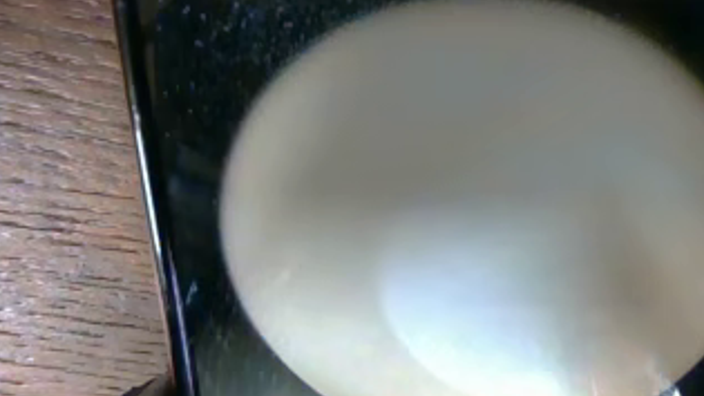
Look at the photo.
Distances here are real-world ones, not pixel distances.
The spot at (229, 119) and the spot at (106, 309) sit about 0.04 m from each other.
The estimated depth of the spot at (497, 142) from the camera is 0.06 m.
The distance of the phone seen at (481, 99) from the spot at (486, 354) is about 0.03 m.
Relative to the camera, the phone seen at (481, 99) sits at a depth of 0.06 m.
